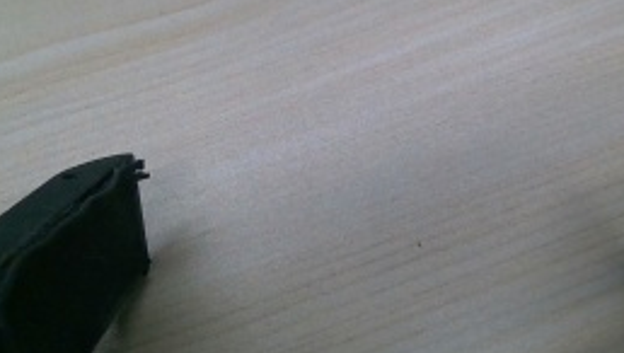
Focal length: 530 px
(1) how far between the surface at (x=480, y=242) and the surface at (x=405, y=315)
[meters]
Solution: 0.021 meters
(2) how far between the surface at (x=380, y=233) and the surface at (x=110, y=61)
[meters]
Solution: 0.075 meters
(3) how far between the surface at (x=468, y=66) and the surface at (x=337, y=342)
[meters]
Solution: 0.067 meters
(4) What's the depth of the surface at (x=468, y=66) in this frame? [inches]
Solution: 4.6 inches
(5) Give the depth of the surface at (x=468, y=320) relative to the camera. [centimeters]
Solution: 9.8 centimeters
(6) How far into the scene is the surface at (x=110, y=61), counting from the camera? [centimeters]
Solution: 12.5 centimeters
